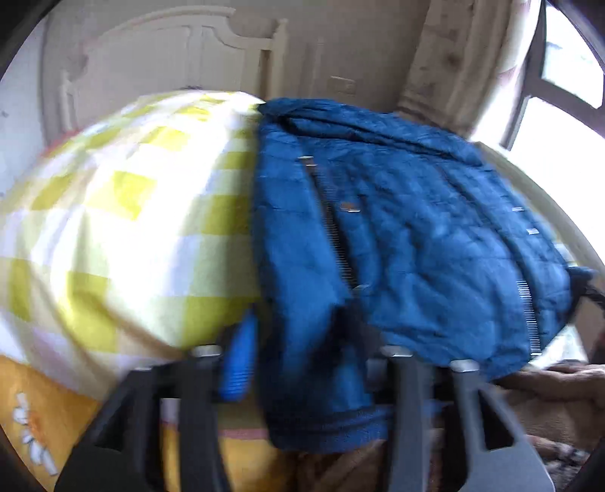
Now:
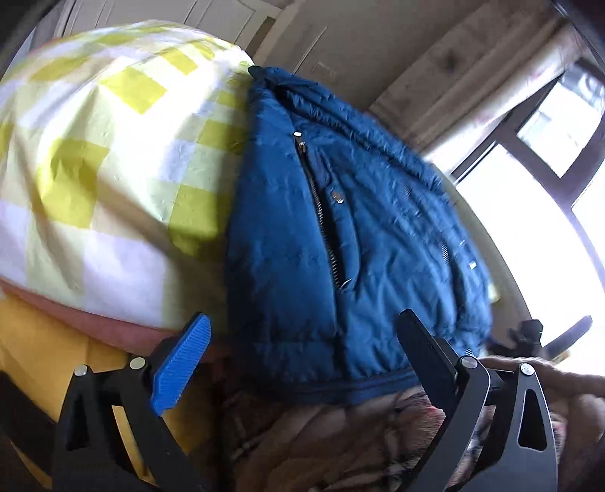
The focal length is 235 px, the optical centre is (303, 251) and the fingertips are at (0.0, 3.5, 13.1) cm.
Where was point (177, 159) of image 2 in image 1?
[180, 263]
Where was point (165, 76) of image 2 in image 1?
[154, 164]
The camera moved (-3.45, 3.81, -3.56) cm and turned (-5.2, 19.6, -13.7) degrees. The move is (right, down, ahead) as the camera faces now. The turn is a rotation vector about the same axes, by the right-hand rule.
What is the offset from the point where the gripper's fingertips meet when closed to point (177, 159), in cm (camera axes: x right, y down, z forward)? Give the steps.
Match in image 1: (180, 263)
Lens distortion: large, but it has little effect on this depth
Without the rotation = (180, 263) rotated by (5.2, -19.6, 13.7) degrees = (52, 192)
Parallax in x = 52 − 177 = -125 px
Pixels from centre = 52 − 303 = -251 px
Depth = (focal length × move right − pixels from centre × move ahead) ÷ parallax = (235 × (-3.45) − (-251) × (-3.56)) ÷ (-125) = (-810.75 − 893.56) ÷ (-125) = -1704.31 ÷ (-125) = 13.6 cm
Right of the camera ≈ -8.7 cm
Down from the camera ≈ -6.3 cm
From the fingertips = (right, down, depth) − fingertips = (-8.7, -6.3, 13.6) − (0.0, 3.5, 13.1) = (-8.7, -9.8, 0.5) cm
Between the fingers? no
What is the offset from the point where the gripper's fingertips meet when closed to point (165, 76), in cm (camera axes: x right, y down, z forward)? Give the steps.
Match in image 1: (154, 164)
Lens distortion: too large to triangulate
Depth ≈ 15.7 cm
Right of the camera ≈ -14.0 cm
Down from the camera ≈ -17.9 cm
From the fingertips = (right, down, depth) − fingertips = (-14.0, -17.9, 15.7) − (0.0, 3.5, 13.1) = (-14.0, -21.4, 2.6) cm
Between the fingers? no
